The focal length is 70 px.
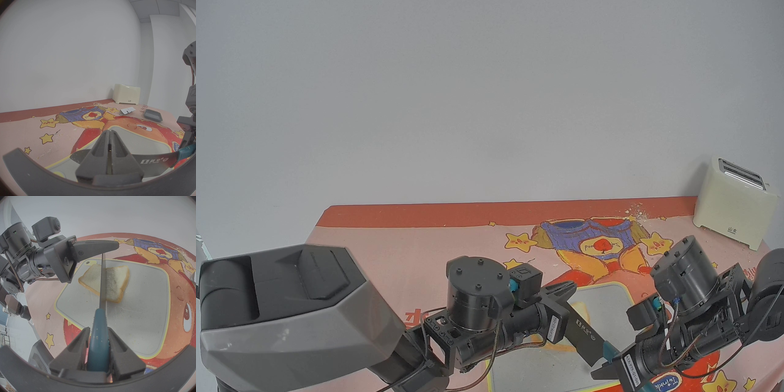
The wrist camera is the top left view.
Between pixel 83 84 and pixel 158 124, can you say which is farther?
pixel 83 84

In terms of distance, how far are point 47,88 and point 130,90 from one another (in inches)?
22.24

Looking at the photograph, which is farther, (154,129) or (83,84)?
(83,84)

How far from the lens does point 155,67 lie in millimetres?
886

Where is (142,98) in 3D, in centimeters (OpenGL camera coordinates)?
(94.2, -0.1, -120.6)

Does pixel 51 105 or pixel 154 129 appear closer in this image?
pixel 154 129

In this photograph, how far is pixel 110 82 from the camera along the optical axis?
2.012 ft

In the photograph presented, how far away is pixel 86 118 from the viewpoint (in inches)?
10.19

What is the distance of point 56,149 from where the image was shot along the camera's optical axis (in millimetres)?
108

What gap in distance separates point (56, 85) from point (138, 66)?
1.469 m

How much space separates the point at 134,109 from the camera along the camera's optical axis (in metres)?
0.358

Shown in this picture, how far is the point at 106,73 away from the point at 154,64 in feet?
3.662

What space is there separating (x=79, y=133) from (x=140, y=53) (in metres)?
1.738

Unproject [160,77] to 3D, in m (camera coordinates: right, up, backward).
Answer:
(1.131, 0.378, -0.844)

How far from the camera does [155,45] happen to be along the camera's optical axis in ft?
2.562

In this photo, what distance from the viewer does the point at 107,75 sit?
0.564m

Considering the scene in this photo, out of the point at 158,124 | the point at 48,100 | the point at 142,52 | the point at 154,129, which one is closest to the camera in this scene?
the point at 154,129

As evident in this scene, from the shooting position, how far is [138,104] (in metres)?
0.540

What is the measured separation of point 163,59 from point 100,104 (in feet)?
4.690

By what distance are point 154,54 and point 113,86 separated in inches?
46.15

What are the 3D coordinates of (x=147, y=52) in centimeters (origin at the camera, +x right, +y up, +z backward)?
(102.1, 100.1, -98.1)

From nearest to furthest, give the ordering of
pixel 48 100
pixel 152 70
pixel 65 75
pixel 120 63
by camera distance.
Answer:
pixel 48 100
pixel 65 75
pixel 120 63
pixel 152 70

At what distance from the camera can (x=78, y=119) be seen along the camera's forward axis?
9.76 inches
